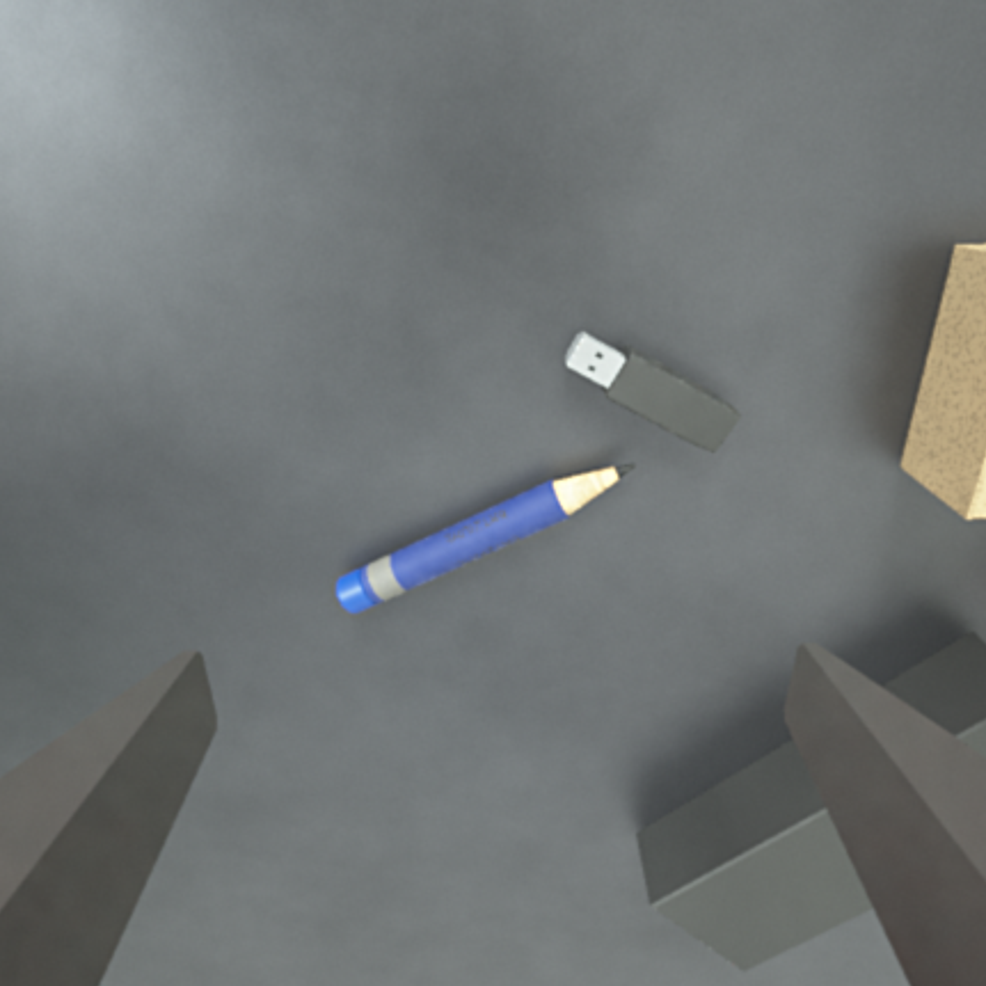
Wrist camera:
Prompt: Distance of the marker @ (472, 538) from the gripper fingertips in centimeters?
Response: Roughly 6.6 cm.

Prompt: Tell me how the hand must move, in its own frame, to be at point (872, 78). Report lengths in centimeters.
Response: 8.0 cm to the right / 10.0 cm up / 7.1 cm forward.

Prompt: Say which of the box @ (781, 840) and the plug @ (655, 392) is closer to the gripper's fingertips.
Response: The plug.

